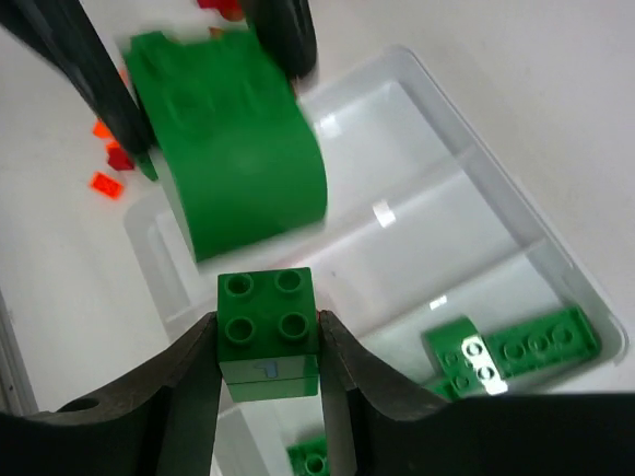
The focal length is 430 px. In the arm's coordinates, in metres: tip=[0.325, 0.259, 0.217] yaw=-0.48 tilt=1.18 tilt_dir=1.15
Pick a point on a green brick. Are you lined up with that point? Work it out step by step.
Green brick: at (267, 312)
Where the gripper would land if lowered vertically: (272, 321)
Offset right in the picture ≈ 0.001 m
Offset up in the picture ≈ 0.000 m
Picture right, in the arm's axes = (cos(yaw), sin(yaw)) = (cos(-0.48), sin(-0.48)) = (0.887, -0.462)
Picture up, in the arm's axes = (-sin(yaw), cos(yaw)) = (0.462, 0.887)
Move = offset right × picture right + offset up × picture up = 0.001 × (0.887, -0.462) + 0.000 × (0.462, 0.887) = (0.001, 0.000) m
New position = tip + move = (0.325, 0.259) + (0.001, 0.000) = (0.326, 0.259) m
Distance to move = √(0.001² + 0.000²) = 0.001 m
Lined up (within 0.02 m)? 0.001 < 0.02, so yes
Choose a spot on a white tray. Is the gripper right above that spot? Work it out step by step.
White tray: at (430, 240)
Where the gripper would land if lowered vertically: (272, 321)
Offset right in the picture ≈ 0.086 m
Offset up in the picture ≈ 0.088 m
Picture right, in the arm's axes = (cos(yaw), sin(yaw)) = (cos(-0.48), sin(-0.48)) = (0.887, -0.462)
Picture up, in the arm's axes = (-sin(yaw), cos(yaw)) = (0.462, 0.887)
Move = offset right × picture right + offset up × picture up = 0.086 × (0.887, -0.462) + 0.088 × (0.462, 0.887) = (0.117, 0.038) m
New position = tip + move = (0.325, 0.259) + (0.117, 0.038) = (0.442, 0.297) m
Distance to move = √(0.117² + 0.038²) = 0.123 m
Lined up (within 0.02 m)? 0.123 ≥ 0.02, so no
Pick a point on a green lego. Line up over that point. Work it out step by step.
Green lego: at (245, 183)
Where the gripper would land if lowered vertically: (272, 321)
Offset right in the picture ≈ 0.008 m (as if seen from straight overhead; perspective puts the point's pixel left of the landing spot)
Offset up in the picture ≈ 0.018 m
Picture right, in the arm's axes = (cos(yaw), sin(yaw)) = (cos(-0.48), sin(-0.48)) = (0.887, -0.462)
Picture up, in the arm's axes = (-sin(yaw), cos(yaw)) = (0.462, 0.887)
Move = offset right × picture right + offset up × picture up = 0.008 × (0.887, -0.462) + 0.018 × (0.462, 0.887) = (0.015, 0.012) m
New position = tip + move = (0.325, 0.259) + (0.015, 0.012) = (0.340, 0.271) m
Distance to move = √(0.015² + 0.012²) = 0.019 m
Already lined up (within 0.02 m)? 0.019 < 0.02, so yes
